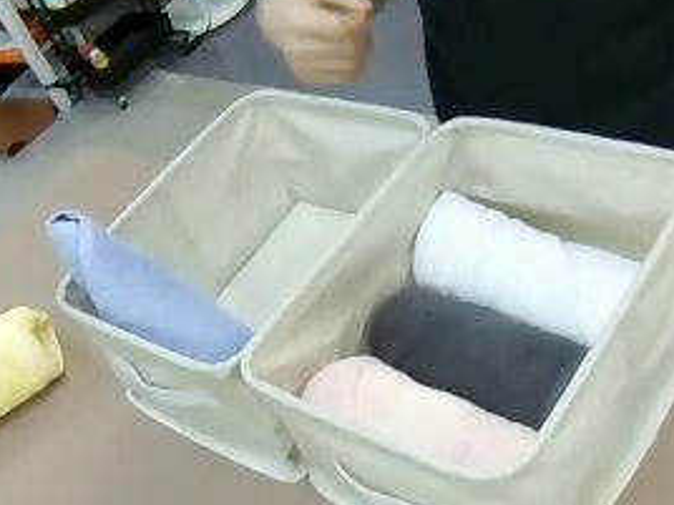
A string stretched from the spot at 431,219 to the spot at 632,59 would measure 221 mm.
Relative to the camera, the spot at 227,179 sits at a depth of 849 mm.
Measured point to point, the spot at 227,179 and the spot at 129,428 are 245 mm apart.
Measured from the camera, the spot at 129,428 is 786 mm away.
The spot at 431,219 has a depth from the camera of 711 mm.
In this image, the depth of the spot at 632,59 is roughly 728 mm.
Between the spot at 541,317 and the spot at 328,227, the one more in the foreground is the spot at 541,317.
